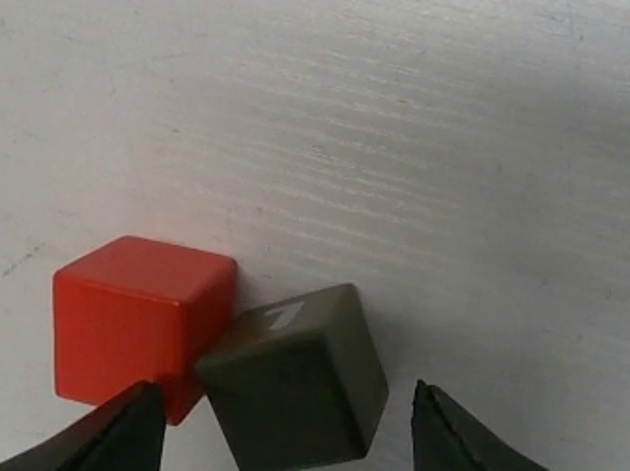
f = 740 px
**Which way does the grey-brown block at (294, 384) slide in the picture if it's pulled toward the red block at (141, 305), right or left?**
left

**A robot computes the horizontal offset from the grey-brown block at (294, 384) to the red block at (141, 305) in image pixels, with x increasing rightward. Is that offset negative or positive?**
negative

